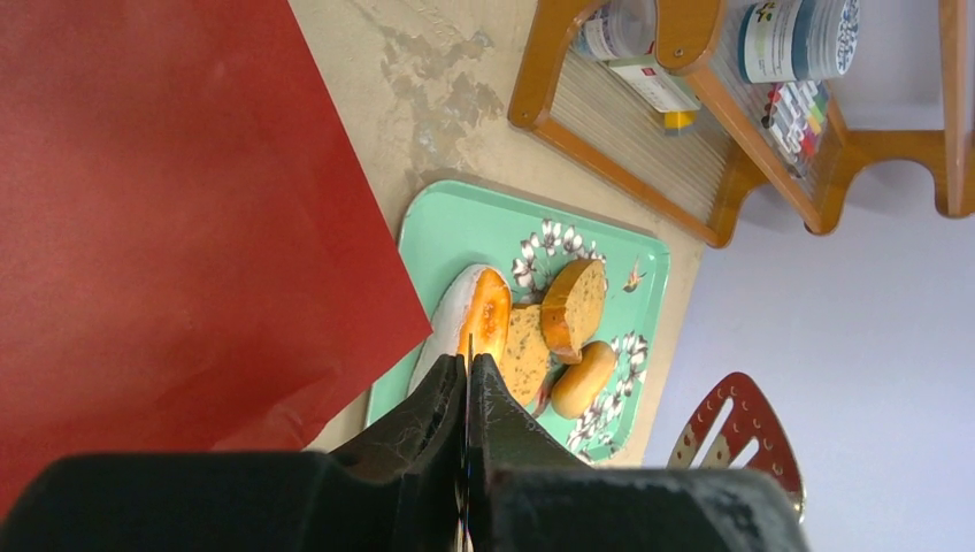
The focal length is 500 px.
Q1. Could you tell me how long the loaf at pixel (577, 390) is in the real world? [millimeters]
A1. About 94 millimetres

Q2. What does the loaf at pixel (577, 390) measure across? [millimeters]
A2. About 43 millimetres

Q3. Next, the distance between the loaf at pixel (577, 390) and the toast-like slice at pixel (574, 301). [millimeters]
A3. About 102 millimetres

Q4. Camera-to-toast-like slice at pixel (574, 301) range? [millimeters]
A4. About 503 millimetres

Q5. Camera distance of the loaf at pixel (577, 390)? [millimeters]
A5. About 533 millimetres

